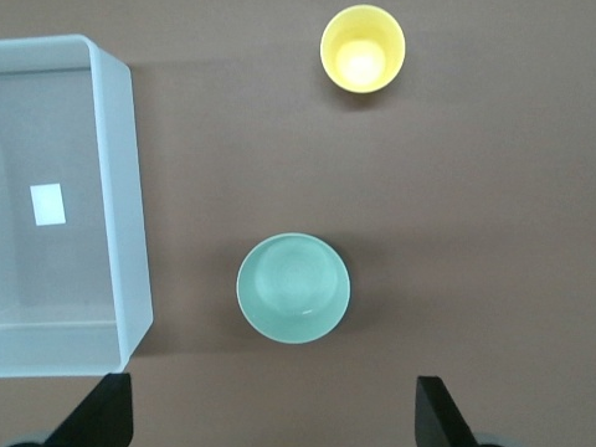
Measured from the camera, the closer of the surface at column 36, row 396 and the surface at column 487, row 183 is the surface at column 487, row 183.
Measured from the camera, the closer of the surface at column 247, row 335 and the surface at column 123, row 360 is the surface at column 123, row 360.
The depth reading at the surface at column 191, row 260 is 22.0 in.
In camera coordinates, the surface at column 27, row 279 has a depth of 22.6 in.
